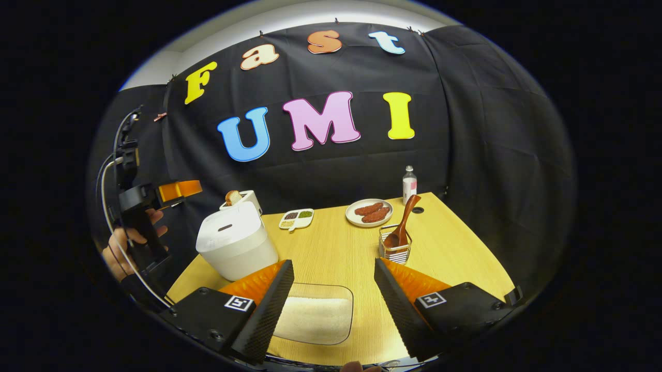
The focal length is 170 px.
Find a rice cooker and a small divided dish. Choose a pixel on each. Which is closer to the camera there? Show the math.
Rice cooker: at (235, 245), depth ≈ 35.0 cm
Small divided dish: at (297, 218), depth ≈ 75.4 cm
Compare the depths: 35.0 < 75.4
Closer: rice cooker
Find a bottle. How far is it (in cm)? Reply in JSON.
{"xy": [409, 185], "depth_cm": 64.0}
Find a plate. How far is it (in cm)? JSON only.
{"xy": [369, 213], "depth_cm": 68.4}
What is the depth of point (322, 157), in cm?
83.0
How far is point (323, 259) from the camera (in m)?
0.48
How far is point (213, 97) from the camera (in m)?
0.63
